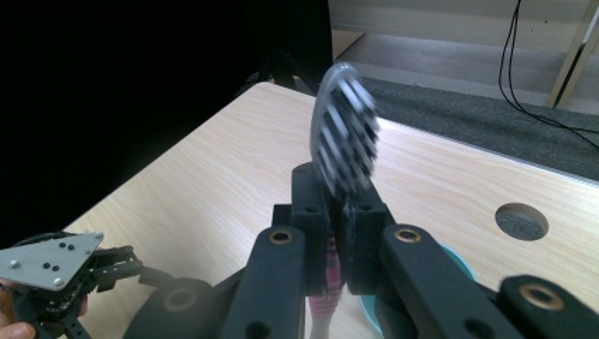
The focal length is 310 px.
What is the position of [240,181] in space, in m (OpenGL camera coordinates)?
(-0.094, -0.020, -0.496)

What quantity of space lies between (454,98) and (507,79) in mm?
274

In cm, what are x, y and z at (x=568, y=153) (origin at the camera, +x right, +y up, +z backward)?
(102.4, 6.0, -115.7)

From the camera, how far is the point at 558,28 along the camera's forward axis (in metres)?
1.22

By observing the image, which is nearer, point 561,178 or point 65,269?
point 65,269

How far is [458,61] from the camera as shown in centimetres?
169.8

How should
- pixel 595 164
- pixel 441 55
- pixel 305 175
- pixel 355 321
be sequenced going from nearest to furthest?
pixel 305 175 → pixel 355 321 → pixel 595 164 → pixel 441 55

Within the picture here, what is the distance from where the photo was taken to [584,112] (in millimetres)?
1262

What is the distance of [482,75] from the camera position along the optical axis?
157.1 cm

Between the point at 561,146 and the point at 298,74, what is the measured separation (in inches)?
46.85

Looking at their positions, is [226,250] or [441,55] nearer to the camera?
[226,250]

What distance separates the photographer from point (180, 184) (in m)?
0.53

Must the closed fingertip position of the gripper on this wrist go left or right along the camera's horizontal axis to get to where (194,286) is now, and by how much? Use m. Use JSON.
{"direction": "left", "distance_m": 0.029}

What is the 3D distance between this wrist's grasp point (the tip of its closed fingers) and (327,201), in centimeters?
2.3

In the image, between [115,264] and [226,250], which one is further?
[226,250]

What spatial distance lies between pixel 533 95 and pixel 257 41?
1308mm

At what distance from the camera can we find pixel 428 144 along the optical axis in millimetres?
454

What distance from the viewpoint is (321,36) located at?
1.39 meters

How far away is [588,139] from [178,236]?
1496 millimetres

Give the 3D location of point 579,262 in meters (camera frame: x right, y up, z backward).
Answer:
(0.280, -0.093, -0.304)

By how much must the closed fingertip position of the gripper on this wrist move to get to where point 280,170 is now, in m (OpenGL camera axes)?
(-0.038, 0.005, -0.379)

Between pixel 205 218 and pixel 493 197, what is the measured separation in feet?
1.28

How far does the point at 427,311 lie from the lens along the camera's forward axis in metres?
0.05

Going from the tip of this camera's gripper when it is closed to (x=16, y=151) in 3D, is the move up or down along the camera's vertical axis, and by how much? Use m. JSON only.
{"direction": "up", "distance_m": 0.057}

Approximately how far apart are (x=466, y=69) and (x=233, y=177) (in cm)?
160.1

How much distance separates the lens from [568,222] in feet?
1.09

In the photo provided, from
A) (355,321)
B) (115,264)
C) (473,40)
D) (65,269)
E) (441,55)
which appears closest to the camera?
(65,269)
